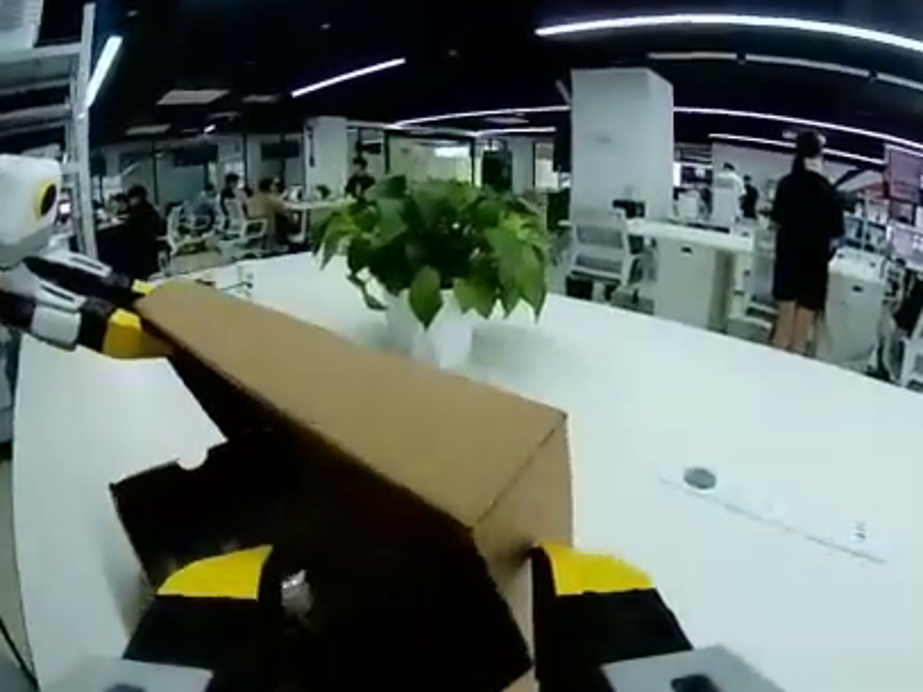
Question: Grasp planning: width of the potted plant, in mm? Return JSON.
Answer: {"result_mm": 260}

